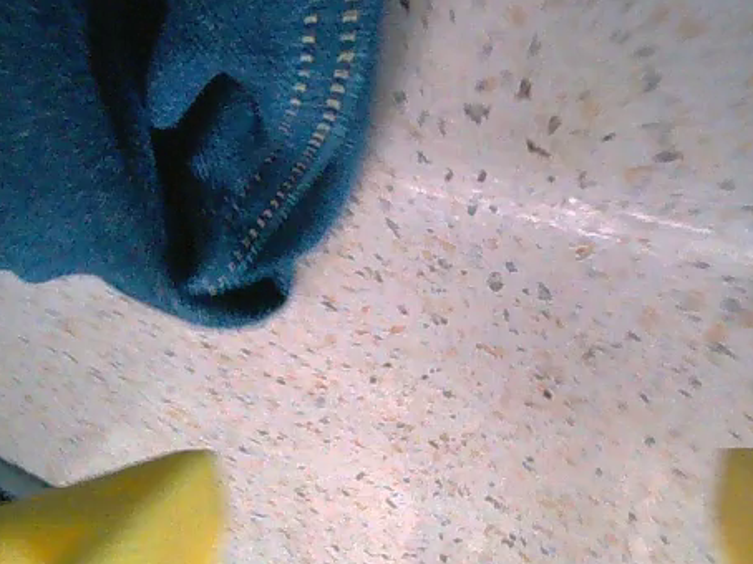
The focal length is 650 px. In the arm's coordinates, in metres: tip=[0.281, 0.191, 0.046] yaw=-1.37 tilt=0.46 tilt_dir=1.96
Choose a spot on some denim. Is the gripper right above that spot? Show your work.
Denim: pixel (155, 7)
Going straight down, the gripper lands at: (558, 326)
Error right in the picture ≈ -0.072 m
Error up in the picture ≈ 0.056 m
Picture right, in the arm's axes = (cos(yaw), sin(yaw)) = (cos(-1.37), sin(-1.37)) = (0.199, -0.980)
Picture up, in the arm's axes = (-sin(yaw), cos(yaw)) = (0.980, 0.199)
Move = error right × picture right + error up × picture up = -0.072 × (0.199, -0.980) + 0.056 × (0.980, 0.199) = (0.041, 0.082) m
New position = tip + move = (0.281, 0.191) + (0.041, 0.082) = (0.322, 0.273) m
Length of the move = √(0.041² + 0.082²) = 0.092 m
Lined up (within 0.02 m)? 0.092 ≥ 0.02, so no
